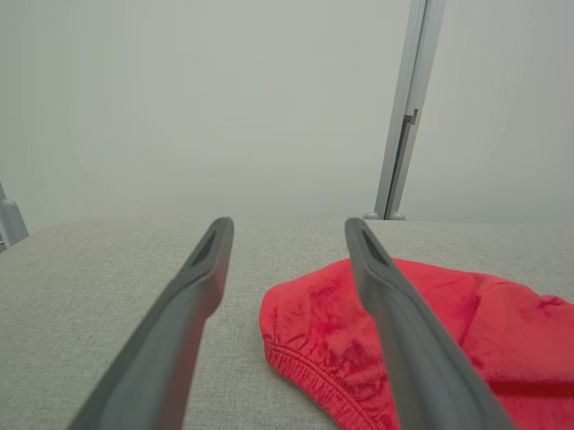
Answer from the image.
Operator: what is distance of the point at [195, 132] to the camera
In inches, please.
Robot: roughly 27.3 in
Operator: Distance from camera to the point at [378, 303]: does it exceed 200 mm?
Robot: no
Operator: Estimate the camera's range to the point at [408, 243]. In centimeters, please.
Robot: roughly 39.5 cm
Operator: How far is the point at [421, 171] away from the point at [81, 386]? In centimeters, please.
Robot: roughly 74.0 cm
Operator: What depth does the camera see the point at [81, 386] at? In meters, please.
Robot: roughly 0.216 m
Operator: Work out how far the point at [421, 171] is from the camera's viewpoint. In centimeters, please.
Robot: roughly 72.2 cm
